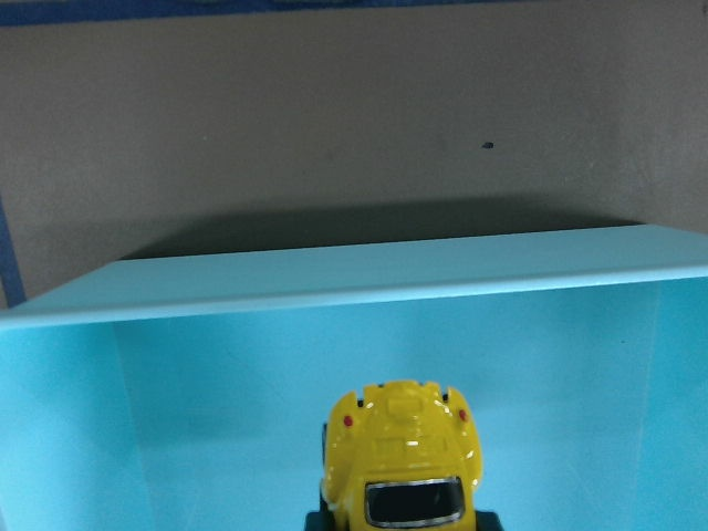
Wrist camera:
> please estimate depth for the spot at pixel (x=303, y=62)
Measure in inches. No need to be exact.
10 inches.
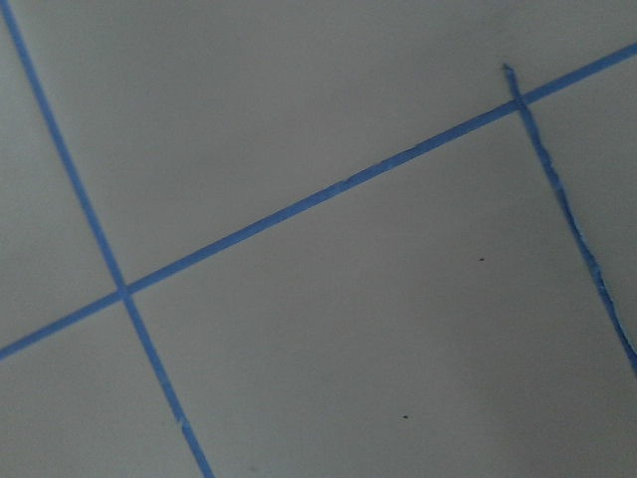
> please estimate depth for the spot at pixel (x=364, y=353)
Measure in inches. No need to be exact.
17 inches.
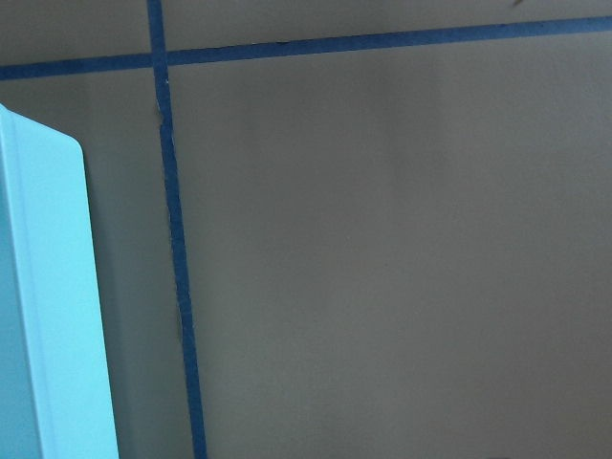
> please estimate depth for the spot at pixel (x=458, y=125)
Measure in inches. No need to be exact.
13 inches.
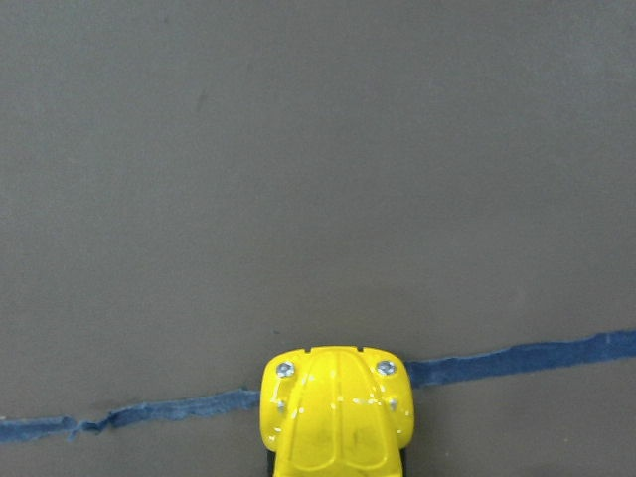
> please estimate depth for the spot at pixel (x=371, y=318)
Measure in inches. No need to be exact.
6 inches.
